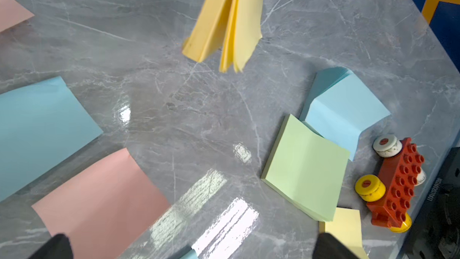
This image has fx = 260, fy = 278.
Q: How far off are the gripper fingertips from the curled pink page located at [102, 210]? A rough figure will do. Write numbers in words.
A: twelve centimetres
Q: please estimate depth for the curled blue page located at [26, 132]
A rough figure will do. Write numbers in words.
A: nineteen centimetres
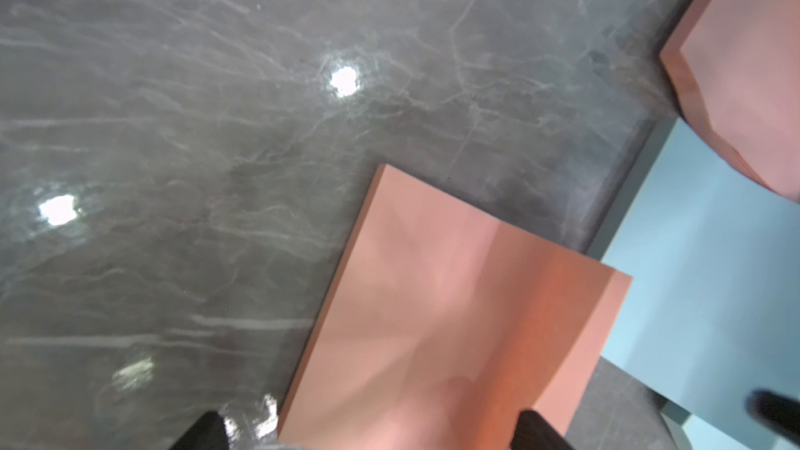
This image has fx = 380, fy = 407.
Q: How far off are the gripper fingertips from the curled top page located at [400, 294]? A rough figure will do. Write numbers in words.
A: three centimetres
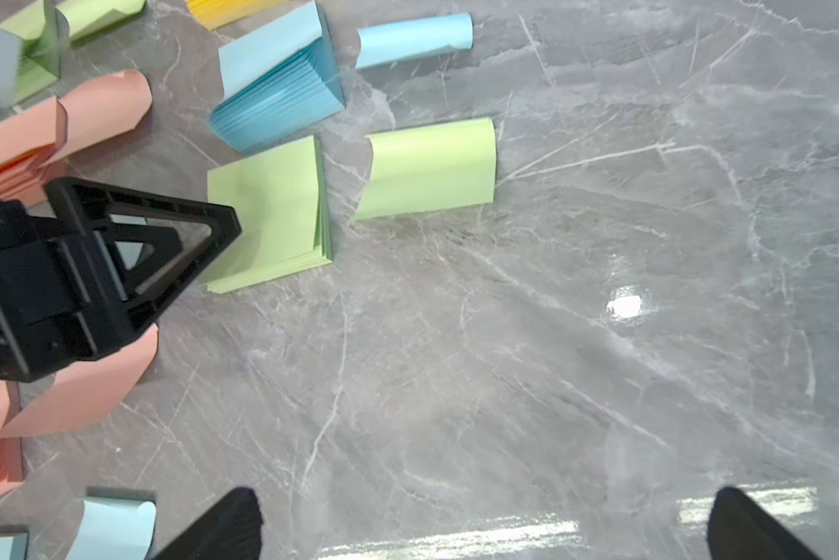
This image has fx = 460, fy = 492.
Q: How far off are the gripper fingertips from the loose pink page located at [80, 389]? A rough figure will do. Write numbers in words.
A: thirty-two centimetres
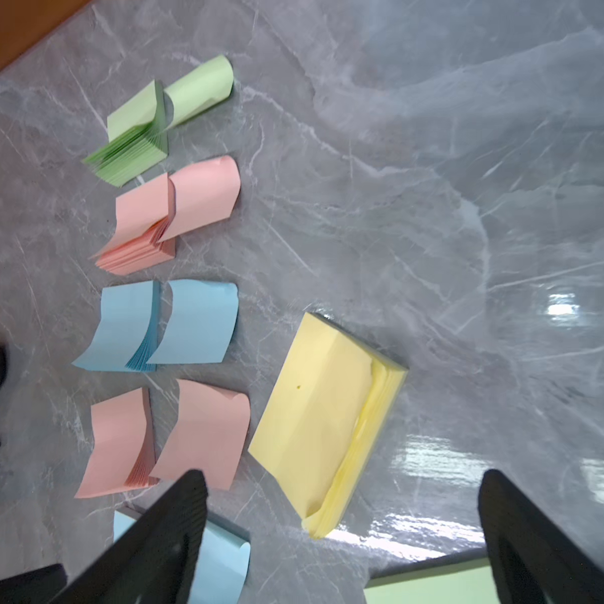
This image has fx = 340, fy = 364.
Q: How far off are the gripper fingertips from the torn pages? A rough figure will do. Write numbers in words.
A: twenty-one centimetres
